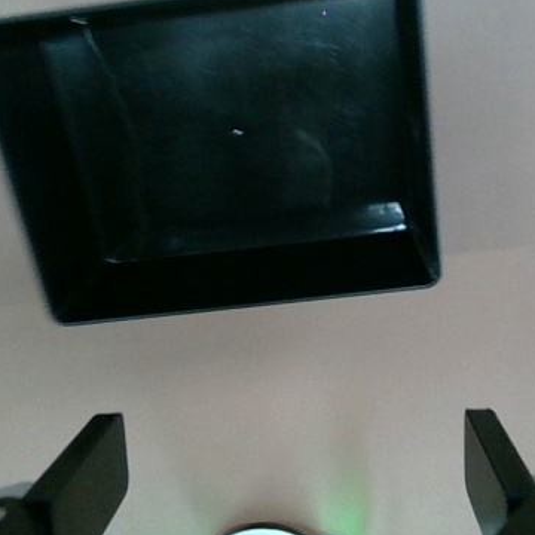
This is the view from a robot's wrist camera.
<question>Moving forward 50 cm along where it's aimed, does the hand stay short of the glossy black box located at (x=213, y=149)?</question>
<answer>No.</answer>
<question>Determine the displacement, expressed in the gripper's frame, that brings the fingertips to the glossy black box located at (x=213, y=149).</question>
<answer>Move the gripper 95 mm left, 73 mm up and 369 mm forward.</answer>
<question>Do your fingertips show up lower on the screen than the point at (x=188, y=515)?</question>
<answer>No.</answer>
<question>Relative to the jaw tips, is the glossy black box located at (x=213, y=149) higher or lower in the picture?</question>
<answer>The glossy black box located at (x=213, y=149) is higher in the picture.</answer>
